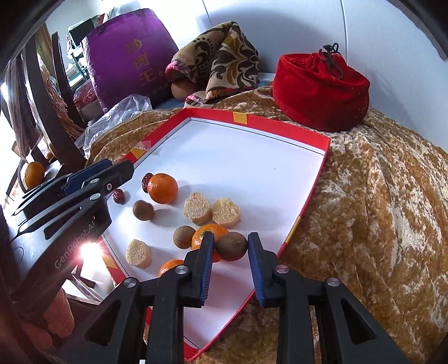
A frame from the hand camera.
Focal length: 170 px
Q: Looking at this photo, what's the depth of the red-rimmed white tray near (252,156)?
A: 8.4 inches.
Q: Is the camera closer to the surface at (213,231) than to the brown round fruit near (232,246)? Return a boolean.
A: False
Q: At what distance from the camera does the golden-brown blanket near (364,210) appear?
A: 5.4 inches.
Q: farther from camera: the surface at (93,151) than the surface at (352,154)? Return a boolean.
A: True
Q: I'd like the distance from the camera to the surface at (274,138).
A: 8.9 inches.
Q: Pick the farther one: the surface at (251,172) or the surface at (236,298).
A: The surface at (251,172).
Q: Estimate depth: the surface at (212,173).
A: 8.3 inches.
